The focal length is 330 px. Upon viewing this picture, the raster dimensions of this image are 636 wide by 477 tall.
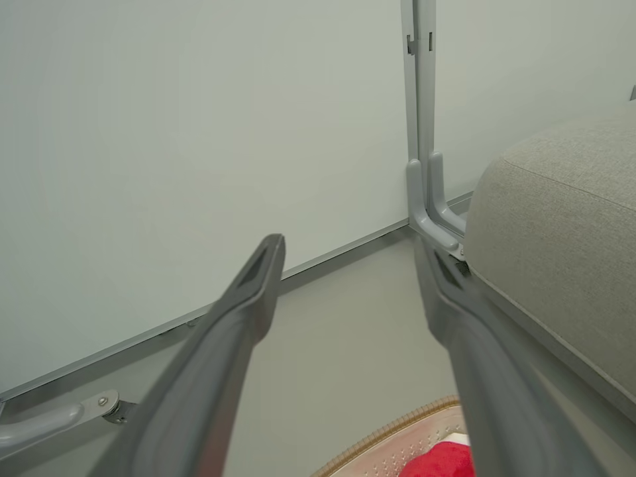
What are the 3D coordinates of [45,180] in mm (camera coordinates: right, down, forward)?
(-402, -86, 489)

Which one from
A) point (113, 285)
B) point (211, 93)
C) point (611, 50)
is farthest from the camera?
point (611, 50)

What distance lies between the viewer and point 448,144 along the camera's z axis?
30.57 inches

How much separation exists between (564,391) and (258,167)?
2.099 feet

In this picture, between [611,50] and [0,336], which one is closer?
[0,336]

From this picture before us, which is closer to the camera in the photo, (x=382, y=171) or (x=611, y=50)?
(x=382, y=171)

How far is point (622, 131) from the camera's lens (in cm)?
42.1

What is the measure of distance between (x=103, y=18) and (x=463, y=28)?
65.3 cm

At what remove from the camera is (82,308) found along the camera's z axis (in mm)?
599

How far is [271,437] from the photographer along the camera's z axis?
0.535 metres

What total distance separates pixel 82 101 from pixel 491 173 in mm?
623

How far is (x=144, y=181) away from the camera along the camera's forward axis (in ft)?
1.789

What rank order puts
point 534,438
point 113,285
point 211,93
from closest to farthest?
point 534,438, point 211,93, point 113,285

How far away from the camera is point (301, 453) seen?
0.506 meters

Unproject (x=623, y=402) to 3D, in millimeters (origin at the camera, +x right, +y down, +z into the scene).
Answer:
(401, 217, 388)

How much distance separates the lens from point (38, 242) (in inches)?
20.59

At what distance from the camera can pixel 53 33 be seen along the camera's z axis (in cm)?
41.7

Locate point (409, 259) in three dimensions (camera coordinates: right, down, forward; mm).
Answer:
(231, 53, 807)

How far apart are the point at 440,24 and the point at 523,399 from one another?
763 mm

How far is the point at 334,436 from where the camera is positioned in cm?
51.5

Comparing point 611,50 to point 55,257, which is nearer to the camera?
point 55,257

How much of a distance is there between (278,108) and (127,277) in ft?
1.345

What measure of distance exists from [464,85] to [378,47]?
25.0cm
